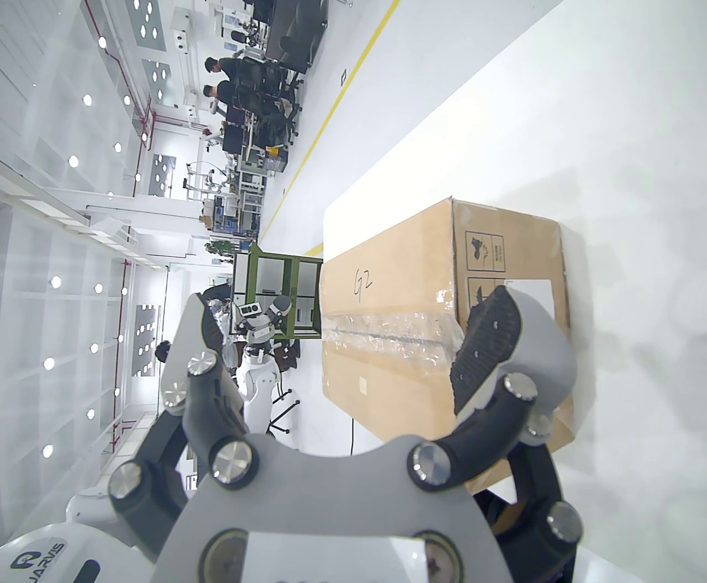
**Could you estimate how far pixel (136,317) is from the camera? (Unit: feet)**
19.1

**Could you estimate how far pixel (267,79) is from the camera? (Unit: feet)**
12.6

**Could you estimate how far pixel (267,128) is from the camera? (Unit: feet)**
13.8

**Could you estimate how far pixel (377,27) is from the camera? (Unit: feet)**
6.6

